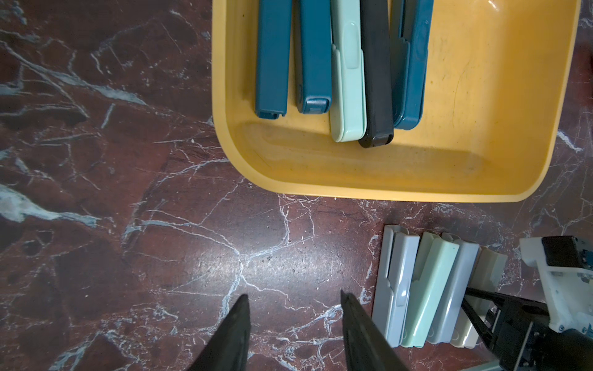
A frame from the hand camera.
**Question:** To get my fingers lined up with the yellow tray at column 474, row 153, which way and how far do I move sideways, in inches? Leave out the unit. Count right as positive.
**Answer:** 9.7

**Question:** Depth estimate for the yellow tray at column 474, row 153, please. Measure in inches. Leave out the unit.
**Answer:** 11.3

